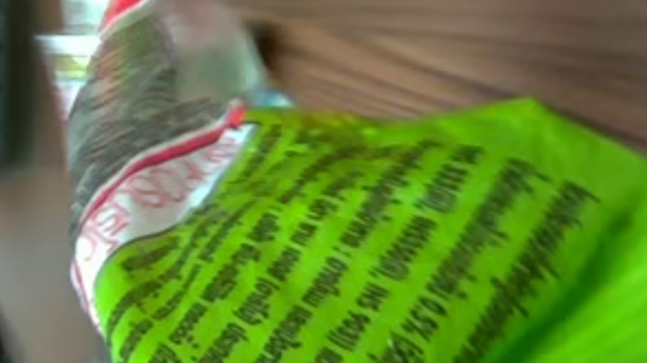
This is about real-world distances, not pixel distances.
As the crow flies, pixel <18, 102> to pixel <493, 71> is 50.1 centimeters.
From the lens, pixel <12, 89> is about 61.4 centimeters away.
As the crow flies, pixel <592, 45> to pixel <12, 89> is 53.1 centimeters.
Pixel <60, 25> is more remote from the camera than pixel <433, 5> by 32.8 centimeters.
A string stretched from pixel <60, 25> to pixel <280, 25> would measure 33.2 centimeters.
